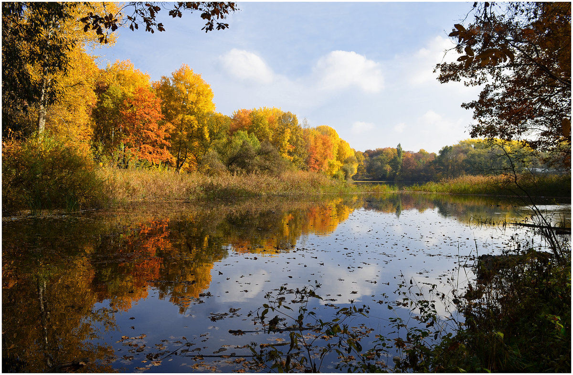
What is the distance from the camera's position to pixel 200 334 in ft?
13.3

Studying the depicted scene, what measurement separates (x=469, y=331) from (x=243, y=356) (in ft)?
8.71

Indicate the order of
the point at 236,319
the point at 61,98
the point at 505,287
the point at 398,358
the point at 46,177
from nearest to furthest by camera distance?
the point at 398,358, the point at 236,319, the point at 505,287, the point at 46,177, the point at 61,98

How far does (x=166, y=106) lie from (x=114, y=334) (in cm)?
3351

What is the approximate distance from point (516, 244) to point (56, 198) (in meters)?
17.5

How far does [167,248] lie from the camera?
28.0 ft

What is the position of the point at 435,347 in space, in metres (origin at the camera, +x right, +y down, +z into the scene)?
(1.63, 1.74, 3.53)

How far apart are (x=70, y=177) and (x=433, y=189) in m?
38.0

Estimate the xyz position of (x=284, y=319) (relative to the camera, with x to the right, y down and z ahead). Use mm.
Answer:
(-23, 1824, 4480)

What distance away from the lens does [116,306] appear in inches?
191

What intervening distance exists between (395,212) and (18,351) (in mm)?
17422

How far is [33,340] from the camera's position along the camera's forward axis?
12.2ft

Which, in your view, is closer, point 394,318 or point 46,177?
point 394,318

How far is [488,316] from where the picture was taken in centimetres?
435

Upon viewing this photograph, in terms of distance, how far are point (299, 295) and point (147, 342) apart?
7.92 feet

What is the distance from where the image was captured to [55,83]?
16.7m

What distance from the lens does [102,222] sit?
40.2 feet

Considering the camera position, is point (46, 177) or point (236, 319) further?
point (46, 177)

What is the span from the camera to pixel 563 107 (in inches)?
293

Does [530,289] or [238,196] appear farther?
[238,196]

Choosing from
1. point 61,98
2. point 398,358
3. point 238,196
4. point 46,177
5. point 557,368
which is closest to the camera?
point 557,368

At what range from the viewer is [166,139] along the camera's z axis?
34.8 metres

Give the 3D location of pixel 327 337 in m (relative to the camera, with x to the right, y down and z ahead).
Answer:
(0.51, 1.85, 4.01)
